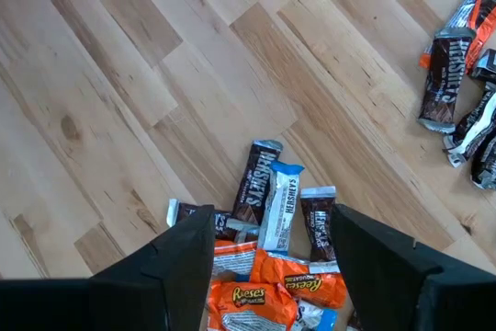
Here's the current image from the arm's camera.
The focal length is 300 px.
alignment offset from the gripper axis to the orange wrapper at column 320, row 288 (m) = 0.05 right, 0.13 down
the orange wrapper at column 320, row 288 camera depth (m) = 0.26
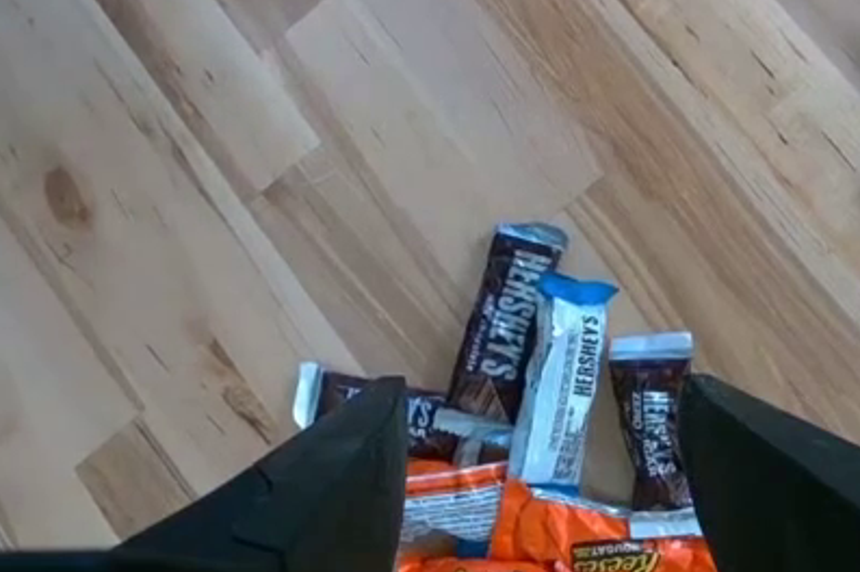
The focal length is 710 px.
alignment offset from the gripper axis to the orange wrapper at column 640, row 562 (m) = 0.05 right, 0.13 down
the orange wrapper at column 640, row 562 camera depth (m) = 0.26
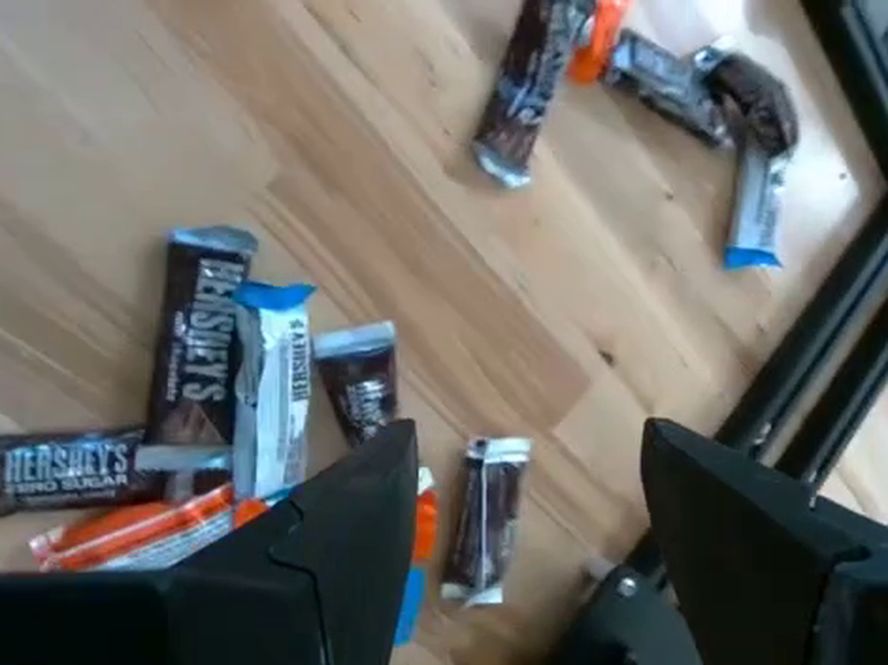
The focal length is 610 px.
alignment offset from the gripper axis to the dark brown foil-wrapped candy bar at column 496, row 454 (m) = 0.00 left, 0.09 down
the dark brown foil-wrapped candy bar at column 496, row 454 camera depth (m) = 0.28
